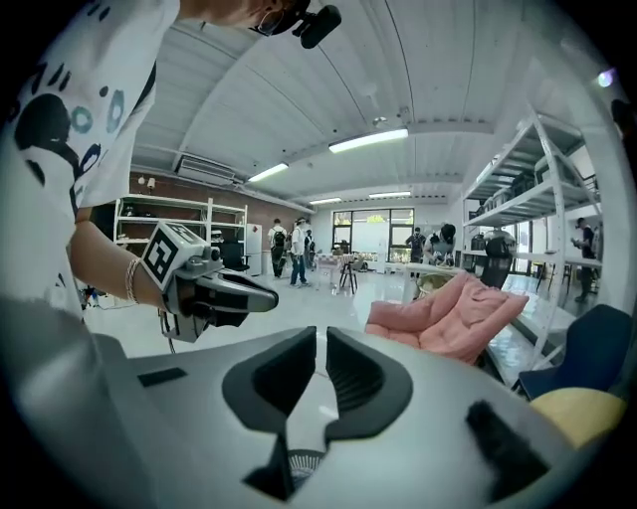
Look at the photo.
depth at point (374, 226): 5.04 m
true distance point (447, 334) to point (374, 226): 4.77 m
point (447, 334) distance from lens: 0.63 m
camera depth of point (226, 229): 3.71 m
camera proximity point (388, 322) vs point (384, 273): point (388, 322)
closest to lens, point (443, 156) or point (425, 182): point (443, 156)
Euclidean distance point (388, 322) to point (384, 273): 4.81 m
